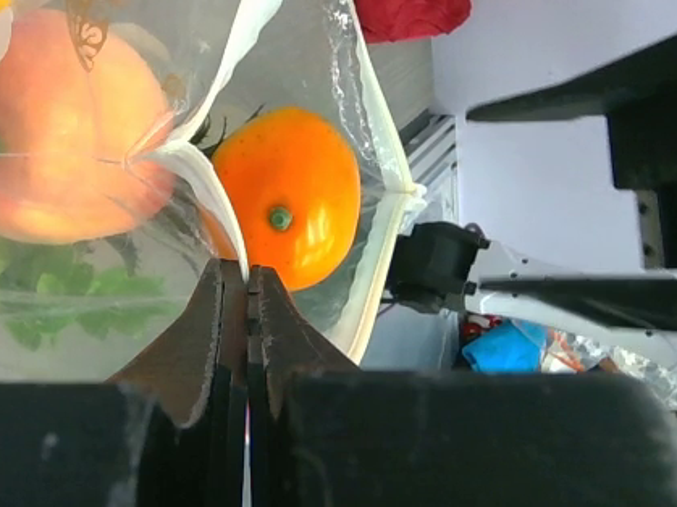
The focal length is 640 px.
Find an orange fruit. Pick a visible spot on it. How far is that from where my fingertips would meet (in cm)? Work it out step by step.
Where the fingertips would meet: at (243, 272), depth: about 14.9 cm
Orange fruit: at (290, 199), depth: about 19.5 cm
Forward = object depth - fingertip depth = 19.5 - 14.9 = 4.6 cm
Right of the fingertips: about 1.3 cm
Down from the fingertips: about -1.7 cm
Straight-line distance = sqrt(forward^2 + right^2 + down^2) = sqrt(4.6^2 + 1.3^2 + (-1.7)^2) = 5.1 cm
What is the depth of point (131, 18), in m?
0.173
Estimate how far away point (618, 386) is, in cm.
3.5
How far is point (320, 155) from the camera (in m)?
0.205
